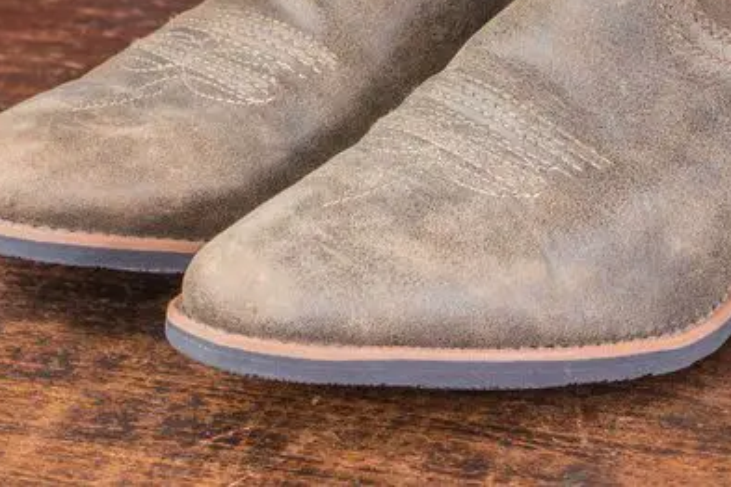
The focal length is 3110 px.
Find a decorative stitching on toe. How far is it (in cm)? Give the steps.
Position in the image: (218, 60)
Edge pixels: (71, 105), (326, 47)
Apparent size = sqrt((326 - 71)**2 + (105 - 47)**2) = 262 px
Actual size ~ 8.4 cm
Depth = focal length * actual size / apparent size = 3110 * 8.4 / 262 = 99.7 cm
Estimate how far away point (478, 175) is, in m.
0.905
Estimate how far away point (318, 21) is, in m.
1.000
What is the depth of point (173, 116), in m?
0.968
